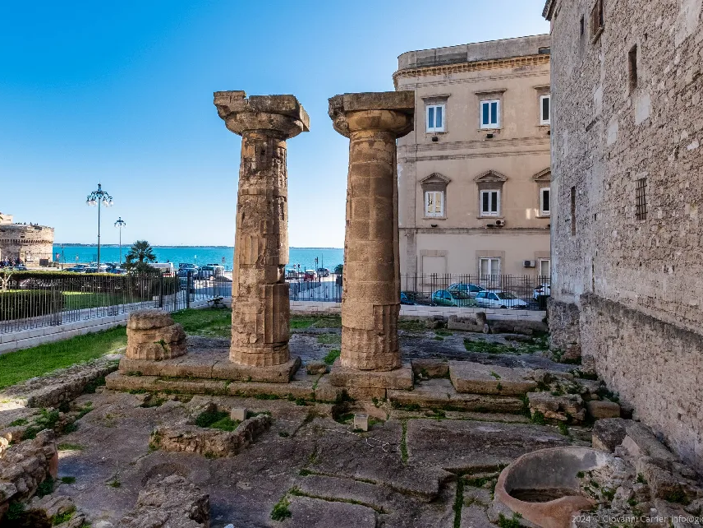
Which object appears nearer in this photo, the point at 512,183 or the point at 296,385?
the point at 296,385

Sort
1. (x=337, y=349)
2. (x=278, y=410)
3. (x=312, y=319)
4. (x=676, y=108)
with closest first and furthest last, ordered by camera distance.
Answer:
(x=676, y=108)
(x=278, y=410)
(x=337, y=349)
(x=312, y=319)

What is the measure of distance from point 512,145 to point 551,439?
58.9 feet

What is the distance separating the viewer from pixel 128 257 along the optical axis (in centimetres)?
2602

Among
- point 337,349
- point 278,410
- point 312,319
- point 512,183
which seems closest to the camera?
point 278,410

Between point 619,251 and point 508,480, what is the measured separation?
5.03 m

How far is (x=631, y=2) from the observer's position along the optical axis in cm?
775

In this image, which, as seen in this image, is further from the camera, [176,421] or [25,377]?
[25,377]

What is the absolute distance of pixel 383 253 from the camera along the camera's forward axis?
8.40m

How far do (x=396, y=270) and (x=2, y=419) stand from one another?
6.89 meters

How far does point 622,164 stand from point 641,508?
5696 millimetres

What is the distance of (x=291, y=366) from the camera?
8.76 m

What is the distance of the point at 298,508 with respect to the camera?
478 cm

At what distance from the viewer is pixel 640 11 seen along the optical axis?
740cm

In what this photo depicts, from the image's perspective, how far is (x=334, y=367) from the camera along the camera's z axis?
8556 mm

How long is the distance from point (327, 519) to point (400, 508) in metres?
0.82

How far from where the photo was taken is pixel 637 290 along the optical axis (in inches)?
294

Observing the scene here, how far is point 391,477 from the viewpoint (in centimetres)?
554

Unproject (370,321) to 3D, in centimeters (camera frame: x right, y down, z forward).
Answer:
(33, 104, 837)

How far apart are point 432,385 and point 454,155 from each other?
16415 mm

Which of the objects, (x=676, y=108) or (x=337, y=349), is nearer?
(x=676, y=108)

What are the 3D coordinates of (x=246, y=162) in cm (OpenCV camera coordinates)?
(-204, -196, 868)

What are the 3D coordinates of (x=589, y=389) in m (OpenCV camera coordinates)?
(3.97, 2.11, 8.14)
